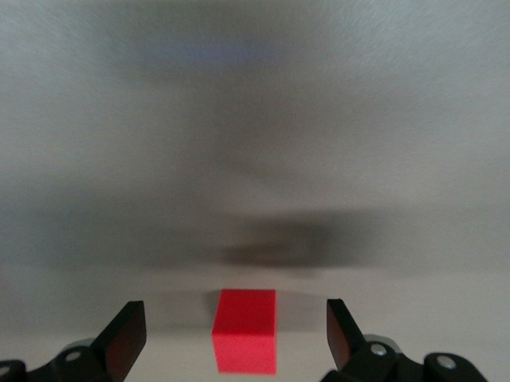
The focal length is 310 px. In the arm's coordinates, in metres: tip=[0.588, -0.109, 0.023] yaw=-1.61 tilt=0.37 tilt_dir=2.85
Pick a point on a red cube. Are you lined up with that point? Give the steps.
Red cube: at (245, 321)
Where the gripper would land: (244, 263)
Offset right in the image ≈ 0.003 m
Offset up in the image ≈ -0.023 m
Image right, in the arm's axes = (cos(yaw), sin(yaw)) = (cos(-1.61), sin(-1.61)) = (-0.039, -0.999)
Image up, in the arm's axes = (-sin(yaw), cos(yaw)) = (0.999, -0.039)
Move = offset right × image right + offset up × image up = 0.003 × (-0.039, -0.999) + (-0.023) × (0.999, -0.039) = (-0.023, -0.002) m
New position = tip + move = (0.588, -0.109) + (-0.023, -0.002) = (0.565, -0.111) m
Length of the move = √((-0.023)² + (-0.002)²) = 0.023 m
Lined up (within 0.02 m)? 0.023 ≥ 0.02, so no
